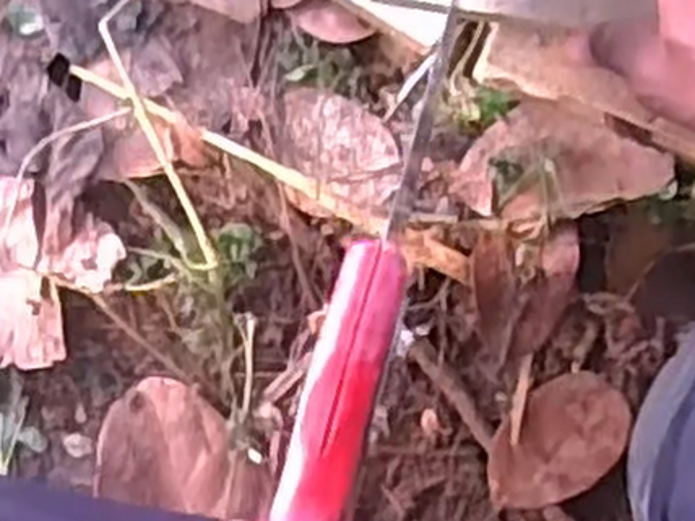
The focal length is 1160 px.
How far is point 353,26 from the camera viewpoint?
19.79 inches

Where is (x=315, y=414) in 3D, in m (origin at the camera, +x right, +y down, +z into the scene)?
(-0.009, 0.040, 0.312)

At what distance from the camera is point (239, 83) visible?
20.09 inches

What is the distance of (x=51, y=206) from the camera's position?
0.49m

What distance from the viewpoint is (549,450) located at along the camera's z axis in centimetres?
49.9

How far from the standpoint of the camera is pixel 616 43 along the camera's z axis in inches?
16.19

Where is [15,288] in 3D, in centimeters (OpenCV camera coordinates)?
(-14.6, 1.2, 50.1)

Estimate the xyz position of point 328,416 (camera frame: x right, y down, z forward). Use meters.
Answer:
(-0.005, 0.041, 0.309)

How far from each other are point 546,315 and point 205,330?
0.14 metres

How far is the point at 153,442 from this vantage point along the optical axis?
1.687 ft

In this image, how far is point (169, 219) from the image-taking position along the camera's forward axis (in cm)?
49.8

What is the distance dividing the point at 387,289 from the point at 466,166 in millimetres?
172

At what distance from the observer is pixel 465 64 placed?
19.59 inches

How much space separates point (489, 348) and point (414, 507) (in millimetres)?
76

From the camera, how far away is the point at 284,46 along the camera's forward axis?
0.51 m
